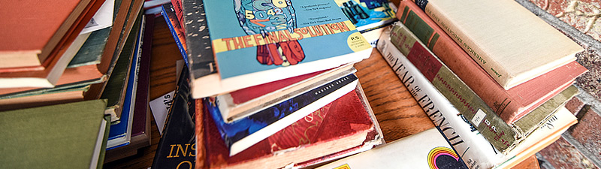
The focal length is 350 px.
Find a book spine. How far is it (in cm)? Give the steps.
Pixel: (454, 89)
Edge pixels: (391, 28), (513, 146)
Size in pixels = √((513 - 391)² + (146 - 28)²) = 170 px
Real size ≈ 19.5 cm
Distance = focal length · real size / size in pixels = 350 · 19.5 / 170 = 40.1 cm
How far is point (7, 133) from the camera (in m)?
0.30
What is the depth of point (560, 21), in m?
0.43
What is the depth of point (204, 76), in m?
0.28
